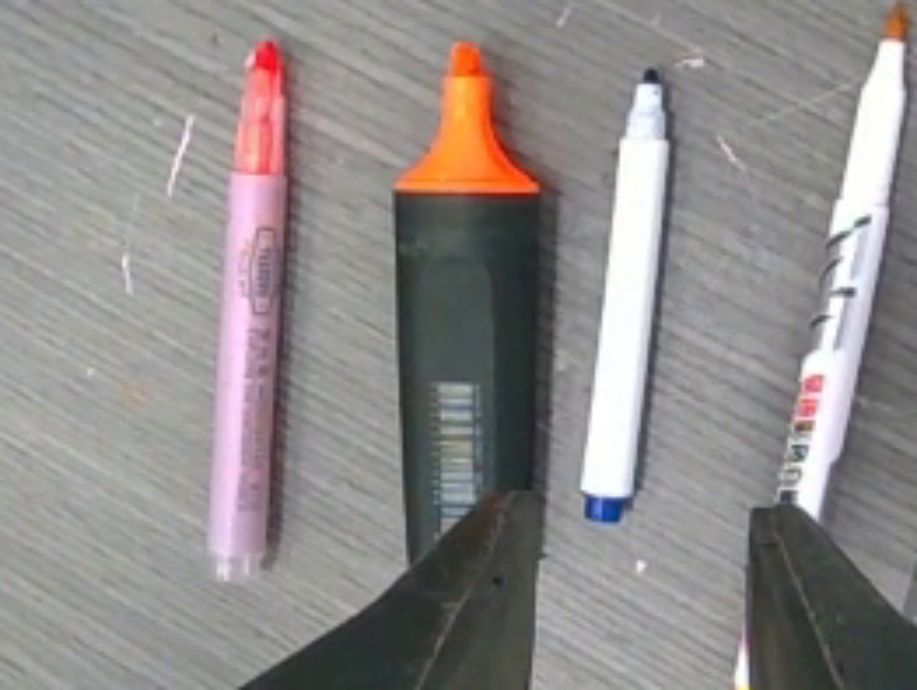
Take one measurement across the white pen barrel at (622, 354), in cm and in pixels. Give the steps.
True span ≈ 6.8 cm
Edge pixels: (605, 504), (647, 142)
Span in pixels = √((647 − 605)² + (504 − 142)²) = 364 px
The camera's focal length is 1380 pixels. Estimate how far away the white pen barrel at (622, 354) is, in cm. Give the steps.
Distance from the camera = focal length × true span / span in pixels = 1380 × 6.8 / 364 = 25.8 cm
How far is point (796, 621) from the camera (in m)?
0.106
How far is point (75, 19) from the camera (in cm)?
27.5
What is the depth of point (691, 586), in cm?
26.7
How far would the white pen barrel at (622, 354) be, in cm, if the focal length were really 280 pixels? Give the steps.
Distance from the camera = focal length × true span / span in pixels = 280 × 6.8 / 364 = 5.2 cm
